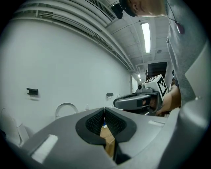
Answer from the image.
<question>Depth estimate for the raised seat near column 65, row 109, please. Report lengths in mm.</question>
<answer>The raised seat near column 65, row 109 sits about 545 mm away.</answer>
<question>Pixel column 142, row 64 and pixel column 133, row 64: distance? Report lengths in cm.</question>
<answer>About 58.3 cm apart.</answer>
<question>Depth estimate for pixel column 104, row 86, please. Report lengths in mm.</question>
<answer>Looks like 1472 mm.</answer>
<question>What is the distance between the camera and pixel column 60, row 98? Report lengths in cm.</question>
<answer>The depth is 67.0 cm.</answer>
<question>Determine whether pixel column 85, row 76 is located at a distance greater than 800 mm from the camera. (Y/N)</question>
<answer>Y</answer>
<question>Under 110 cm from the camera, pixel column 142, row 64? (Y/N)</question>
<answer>N</answer>
